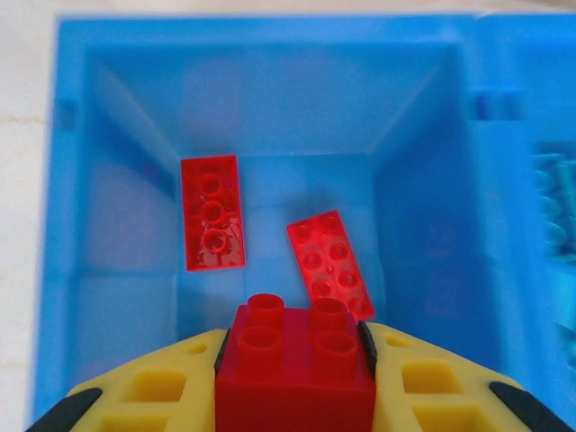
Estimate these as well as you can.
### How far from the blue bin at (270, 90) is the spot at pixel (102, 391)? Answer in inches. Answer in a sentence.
The distance of the spot at pixel (102, 391) from the blue bin at (270, 90) is about 5.0 inches.

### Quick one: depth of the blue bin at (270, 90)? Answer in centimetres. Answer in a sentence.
The estimated depth of the blue bin at (270, 90) from the camera is 15.2 centimetres.

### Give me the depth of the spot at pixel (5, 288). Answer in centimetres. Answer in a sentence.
Measured from the camera, the spot at pixel (5, 288) is 21.0 centimetres away.

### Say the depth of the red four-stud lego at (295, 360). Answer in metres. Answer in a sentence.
The depth of the red four-stud lego at (295, 360) is 0.069 metres.

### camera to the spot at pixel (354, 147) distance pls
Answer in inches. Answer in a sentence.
Looking through the camera, the spot at pixel (354, 147) is about 8.5 inches away.

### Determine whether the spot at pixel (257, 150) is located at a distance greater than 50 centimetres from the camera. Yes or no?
No

